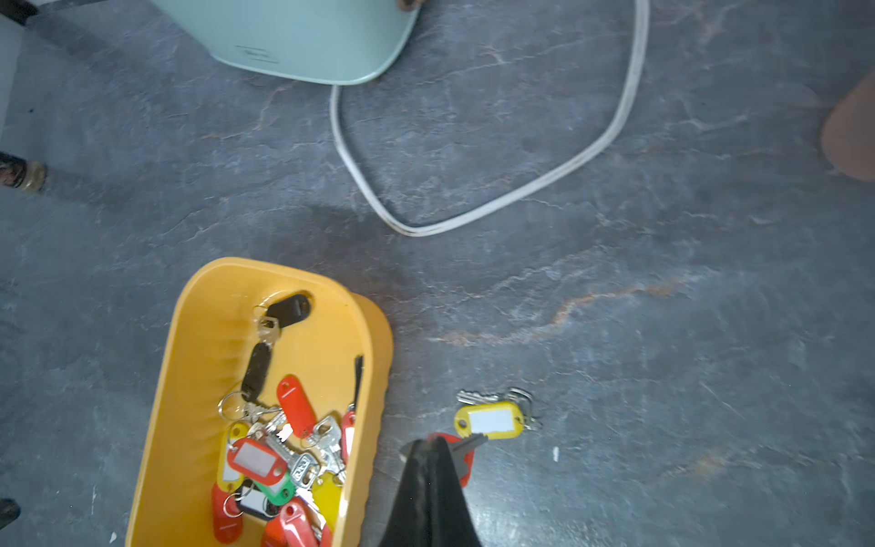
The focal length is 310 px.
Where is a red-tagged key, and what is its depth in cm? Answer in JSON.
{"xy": [290, 390], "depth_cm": 26.0}
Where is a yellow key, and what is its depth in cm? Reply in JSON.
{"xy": [496, 420], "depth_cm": 21.3}
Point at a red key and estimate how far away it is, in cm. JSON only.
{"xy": [226, 525], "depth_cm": 26.3}
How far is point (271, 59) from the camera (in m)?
0.261
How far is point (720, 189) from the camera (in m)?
0.194
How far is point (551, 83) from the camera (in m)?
0.230
